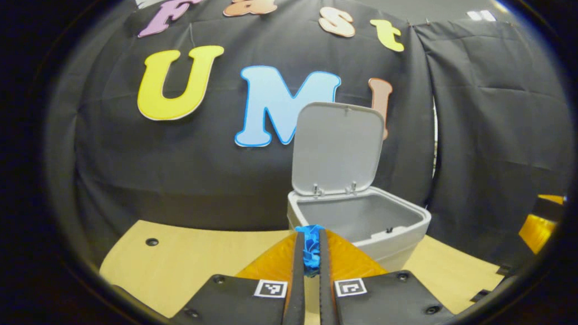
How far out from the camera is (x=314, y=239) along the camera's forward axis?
0.129m

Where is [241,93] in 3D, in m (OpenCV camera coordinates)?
(-0.173, -0.274, 0.576)

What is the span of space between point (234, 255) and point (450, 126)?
3.916ft

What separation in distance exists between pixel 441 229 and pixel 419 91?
33.84 inches

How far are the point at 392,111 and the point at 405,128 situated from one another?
0.432ft

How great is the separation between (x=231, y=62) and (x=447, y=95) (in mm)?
1107

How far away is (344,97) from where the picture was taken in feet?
2.224

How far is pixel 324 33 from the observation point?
0.601m

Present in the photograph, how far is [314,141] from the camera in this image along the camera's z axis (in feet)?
1.200

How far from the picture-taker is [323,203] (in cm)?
39.6

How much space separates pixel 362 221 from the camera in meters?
0.430

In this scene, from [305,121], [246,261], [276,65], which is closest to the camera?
[305,121]

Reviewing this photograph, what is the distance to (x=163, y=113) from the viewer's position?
0.510 metres

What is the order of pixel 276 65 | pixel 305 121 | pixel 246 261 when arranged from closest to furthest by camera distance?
pixel 305 121 → pixel 246 261 → pixel 276 65

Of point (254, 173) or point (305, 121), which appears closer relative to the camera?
point (305, 121)

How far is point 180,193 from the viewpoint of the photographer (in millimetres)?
582

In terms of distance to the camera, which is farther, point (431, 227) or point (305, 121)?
point (431, 227)

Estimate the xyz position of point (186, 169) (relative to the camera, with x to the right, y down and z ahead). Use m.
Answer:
(-0.373, 0.033, 0.573)

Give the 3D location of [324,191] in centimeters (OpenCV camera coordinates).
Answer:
(8.0, 7.5, 39.7)

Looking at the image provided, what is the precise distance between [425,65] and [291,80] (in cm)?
87.1

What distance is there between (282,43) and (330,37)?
0.808 feet

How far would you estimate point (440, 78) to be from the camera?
64.1 centimetres
